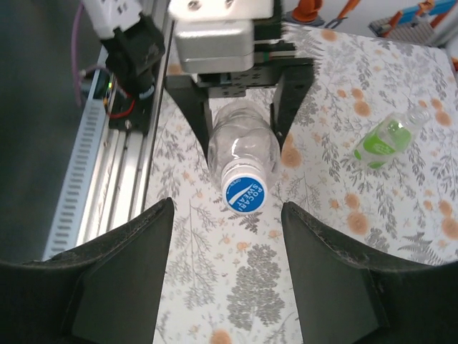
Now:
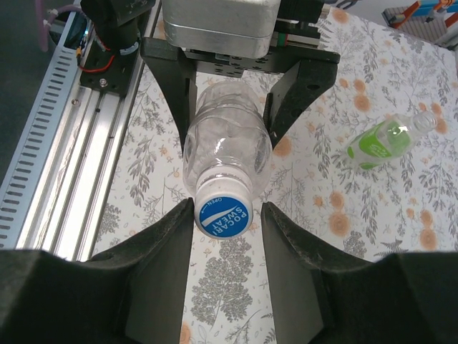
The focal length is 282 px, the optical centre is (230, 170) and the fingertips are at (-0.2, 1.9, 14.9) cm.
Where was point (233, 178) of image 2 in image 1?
[248, 165]
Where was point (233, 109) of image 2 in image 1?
[241, 118]
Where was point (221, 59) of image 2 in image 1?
[225, 82]
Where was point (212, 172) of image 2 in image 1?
[231, 164]
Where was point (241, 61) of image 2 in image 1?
[241, 80]
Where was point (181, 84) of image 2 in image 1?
[197, 107]
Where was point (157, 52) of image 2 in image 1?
[176, 84]
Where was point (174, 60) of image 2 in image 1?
[190, 88]
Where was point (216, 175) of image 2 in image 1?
[234, 165]
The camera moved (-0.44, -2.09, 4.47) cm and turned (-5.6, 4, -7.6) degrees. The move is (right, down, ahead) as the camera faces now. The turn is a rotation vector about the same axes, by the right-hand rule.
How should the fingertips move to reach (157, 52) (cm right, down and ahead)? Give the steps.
In image 1: (176, 84)
Lens distortion: small
Without the rotation = (176, 84) rotated by (5.6, -4, 7.6) degrees = (167, 43)
Parallax in x = 167 - 157 = 10 px
Pixels from centre = 167 - 230 = -63 px
Depth = (focal length × move right - pixels from centre × move ahead) / parallax = (282 × (-0.44) - (-63) × 4.47) / 10 = (-124.08 - (-281.61)) / 10 = 157.53 / 10 = 15.8 cm
Right of the camera = (x - centre x) × depth / focal length = (157 - 230) × 15.8 / 282 = -4.1 cm
Down from the camera = (y - centre y) × depth / focal length = (52 - 170) × 15.8 / 282 = -6.6 cm
From the fingertips = (right, down, depth) - fingertips = (-4.1, -6.6, 15.8) - (-0.2, 1.9, 14.9) = (-3.9, -8.5, 0.9) cm
Between the fingers? no
